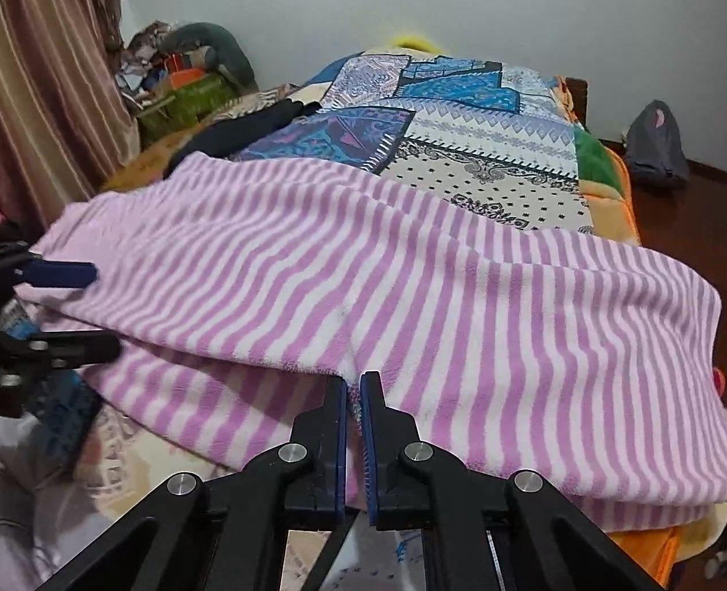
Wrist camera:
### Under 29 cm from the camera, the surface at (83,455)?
Yes.

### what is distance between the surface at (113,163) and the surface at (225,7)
Around 106.3 cm, point to point.

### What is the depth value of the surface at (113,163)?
146.7 cm.

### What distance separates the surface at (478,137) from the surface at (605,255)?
It comes to 26.7 cm.

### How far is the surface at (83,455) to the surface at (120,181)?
Around 99.8 cm, point to point.

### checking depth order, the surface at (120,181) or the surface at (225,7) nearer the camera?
Should be the surface at (120,181).

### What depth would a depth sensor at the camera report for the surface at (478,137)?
The depth is 41.0 cm.

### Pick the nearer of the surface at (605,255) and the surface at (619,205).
It looks like the surface at (605,255) is nearer.

